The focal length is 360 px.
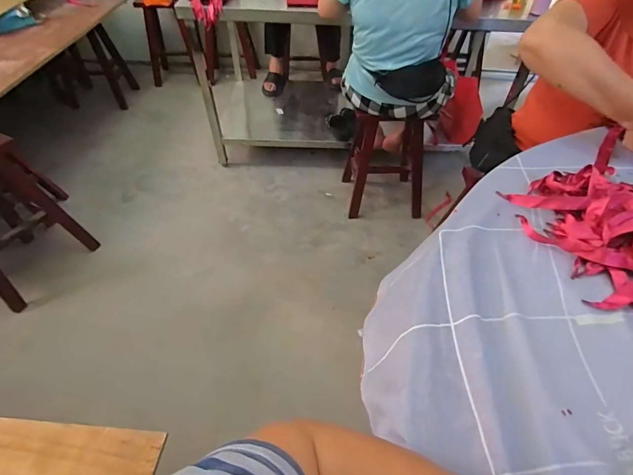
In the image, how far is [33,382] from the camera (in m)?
1.211

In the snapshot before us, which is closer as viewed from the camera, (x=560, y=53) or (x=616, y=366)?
(x=616, y=366)

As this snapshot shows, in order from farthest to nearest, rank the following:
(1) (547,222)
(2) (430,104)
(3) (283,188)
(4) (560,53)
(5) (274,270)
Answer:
(3) (283,188)
(5) (274,270)
(2) (430,104)
(4) (560,53)
(1) (547,222)

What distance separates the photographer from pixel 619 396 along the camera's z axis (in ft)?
1.230

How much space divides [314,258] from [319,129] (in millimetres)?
1281

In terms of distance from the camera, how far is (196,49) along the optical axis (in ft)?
5.137

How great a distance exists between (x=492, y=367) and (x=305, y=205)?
4.803 feet

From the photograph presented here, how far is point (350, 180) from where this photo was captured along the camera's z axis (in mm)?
1866

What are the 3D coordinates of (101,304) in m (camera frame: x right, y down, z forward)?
(-0.815, 0.251, 1.407)

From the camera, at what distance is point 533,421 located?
35.3 centimetres

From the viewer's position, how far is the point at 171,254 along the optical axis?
165.9cm

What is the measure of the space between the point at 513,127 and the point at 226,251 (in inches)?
49.32

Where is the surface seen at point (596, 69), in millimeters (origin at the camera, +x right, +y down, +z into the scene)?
(483, -289, 576)

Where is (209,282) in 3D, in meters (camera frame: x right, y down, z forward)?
(-0.458, 0.191, 1.576)

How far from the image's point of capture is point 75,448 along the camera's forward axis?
661 mm

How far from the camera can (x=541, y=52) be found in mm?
619

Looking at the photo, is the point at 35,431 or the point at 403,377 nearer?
the point at 403,377

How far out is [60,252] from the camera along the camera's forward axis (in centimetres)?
164.8

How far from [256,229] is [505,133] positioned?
1139 mm

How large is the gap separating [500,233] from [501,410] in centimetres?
26.0

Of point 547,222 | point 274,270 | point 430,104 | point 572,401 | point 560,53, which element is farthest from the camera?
point 274,270

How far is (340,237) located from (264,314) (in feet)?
1.609

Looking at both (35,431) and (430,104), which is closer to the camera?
(35,431)
